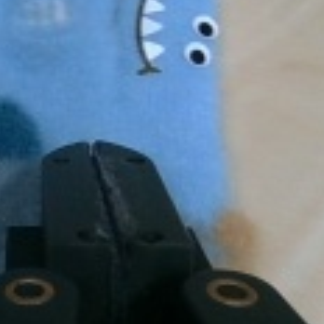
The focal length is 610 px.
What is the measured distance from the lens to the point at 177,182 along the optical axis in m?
0.110

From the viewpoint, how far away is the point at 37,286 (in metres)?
0.070

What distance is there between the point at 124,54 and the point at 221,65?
0.095 feet

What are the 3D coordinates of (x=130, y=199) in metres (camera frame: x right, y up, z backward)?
(-0.005, -0.005, -0.085)

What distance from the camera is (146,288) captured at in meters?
0.077

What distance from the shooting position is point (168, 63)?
0.123m

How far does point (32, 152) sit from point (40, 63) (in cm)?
1.9

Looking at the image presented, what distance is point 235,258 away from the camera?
4.72 inches

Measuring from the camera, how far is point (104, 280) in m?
0.076

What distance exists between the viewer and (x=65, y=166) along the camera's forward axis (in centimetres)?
9.2

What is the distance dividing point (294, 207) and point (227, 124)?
2.1 cm

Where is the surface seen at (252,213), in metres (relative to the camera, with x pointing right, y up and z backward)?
(0.017, -0.010, -0.124)

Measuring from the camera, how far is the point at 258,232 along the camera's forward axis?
12.3 cm

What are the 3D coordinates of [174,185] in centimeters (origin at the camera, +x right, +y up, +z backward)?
(0.2, -0.4, -10.7)

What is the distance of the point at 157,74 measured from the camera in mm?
113
